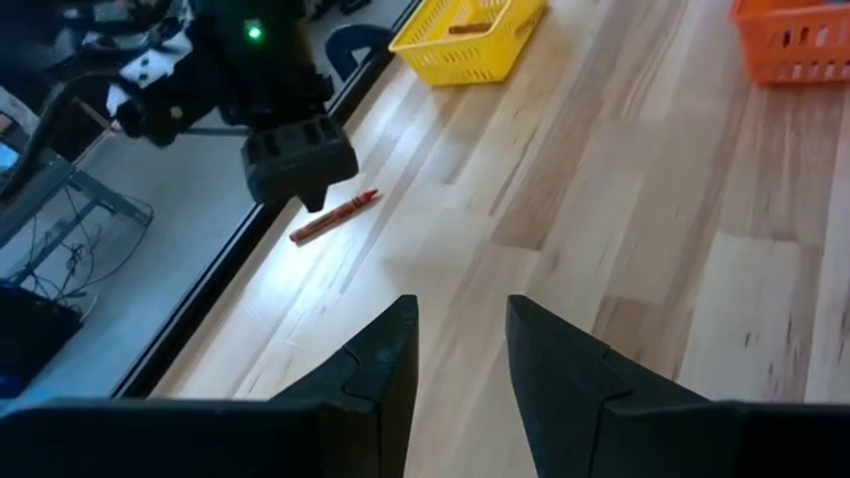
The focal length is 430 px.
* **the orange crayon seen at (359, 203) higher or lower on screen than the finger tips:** higher
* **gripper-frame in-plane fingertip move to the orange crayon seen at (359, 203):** left by 7 centimeters, down by 4 centimeters
